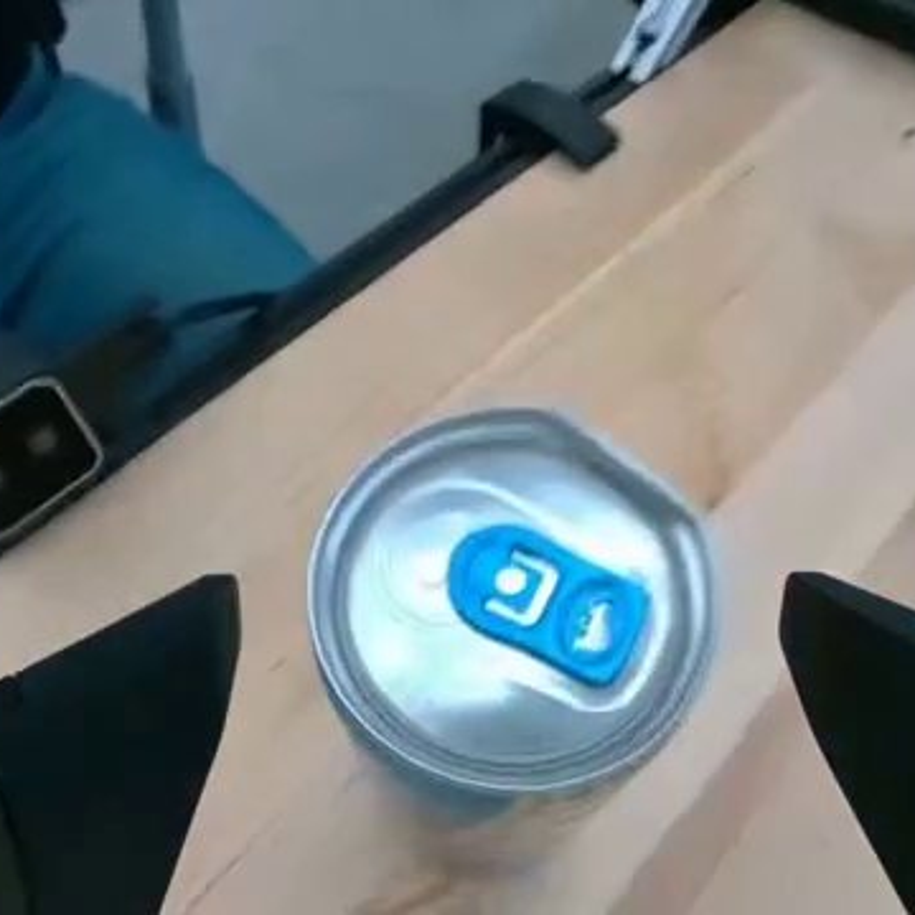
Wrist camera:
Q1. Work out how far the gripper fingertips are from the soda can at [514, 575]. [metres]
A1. 0.006 m away.

